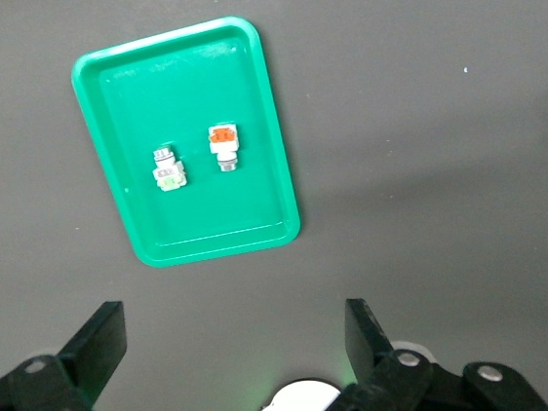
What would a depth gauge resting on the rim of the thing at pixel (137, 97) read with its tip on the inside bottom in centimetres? 2.9 cm
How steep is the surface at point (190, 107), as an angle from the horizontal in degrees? 0°
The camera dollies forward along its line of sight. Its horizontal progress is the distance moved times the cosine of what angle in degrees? 68°
